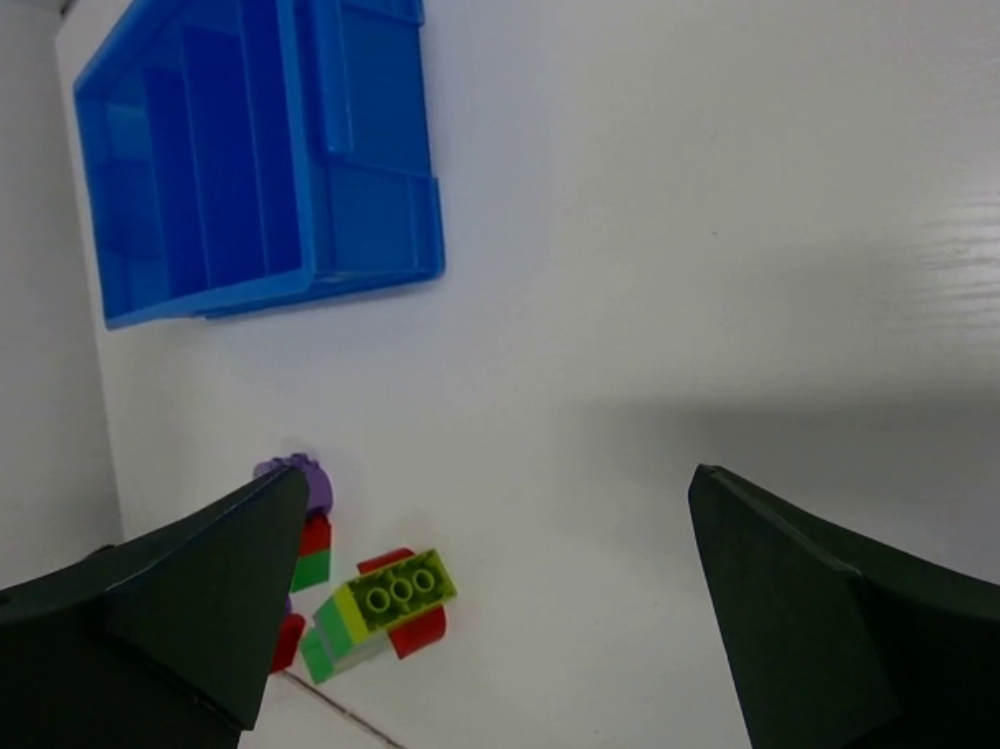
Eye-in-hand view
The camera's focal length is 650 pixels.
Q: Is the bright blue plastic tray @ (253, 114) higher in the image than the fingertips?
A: Yes.
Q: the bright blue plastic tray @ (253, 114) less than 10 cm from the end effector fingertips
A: No.
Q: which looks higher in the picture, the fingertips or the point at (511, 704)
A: The fingertips.
